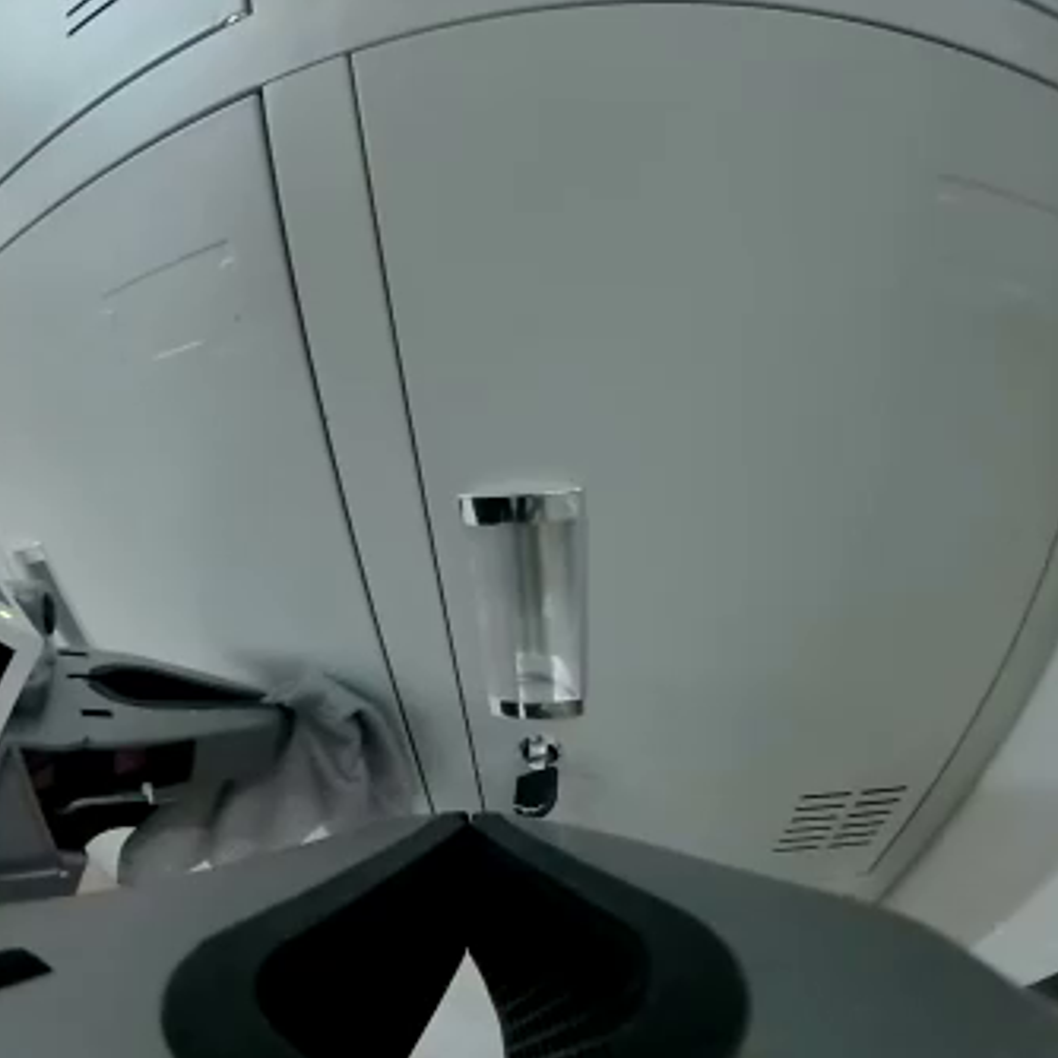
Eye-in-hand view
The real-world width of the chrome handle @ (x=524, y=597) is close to 0.042 m.
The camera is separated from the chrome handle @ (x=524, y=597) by 0.185 m.
